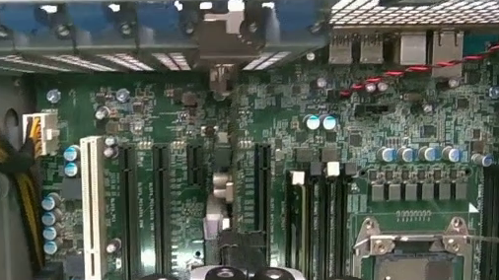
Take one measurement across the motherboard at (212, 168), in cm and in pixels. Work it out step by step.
Physical size ~ 27.3 cm
Endpoints: (42, 163), (483, 178)
Size in the image = sqrt((483 - 42)**2 + (178 - 163)**2) = 441 px
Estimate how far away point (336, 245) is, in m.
0.237
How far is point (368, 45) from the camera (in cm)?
21.8
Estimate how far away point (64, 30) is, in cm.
12.3
